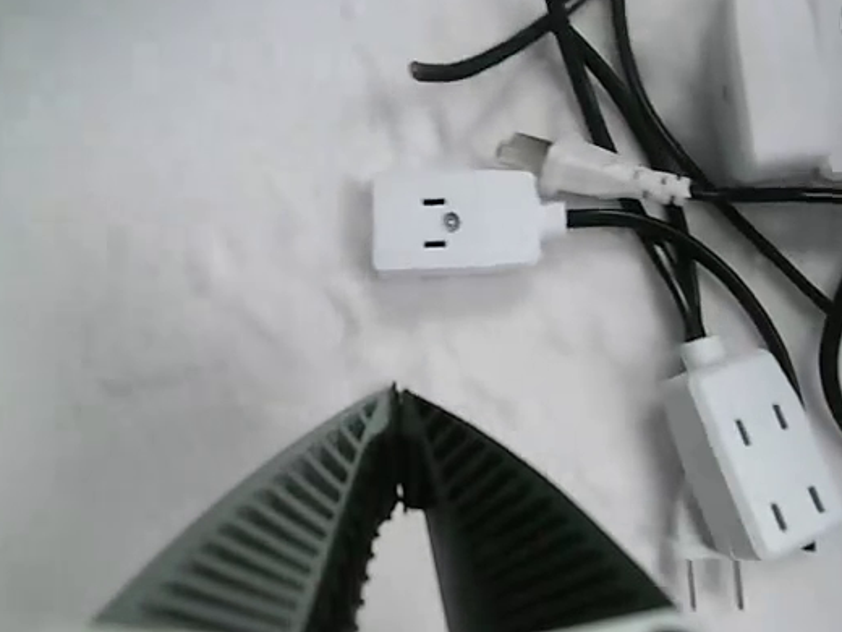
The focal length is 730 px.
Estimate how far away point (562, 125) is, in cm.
22.3
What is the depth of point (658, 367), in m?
0.213
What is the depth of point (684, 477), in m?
0.210
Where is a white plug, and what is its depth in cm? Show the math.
Position in the image: (758, 477)
Edges: (685, 469), (808, 419)
Apparent size = sqrt((808 - 685)^2 + (469 - 419)^2) = 133 px
Actual size ≈ 3.3 cm
Depth = focal length * actual size / apparent size = 730 * 3.3 / 133 = 18.1 cm
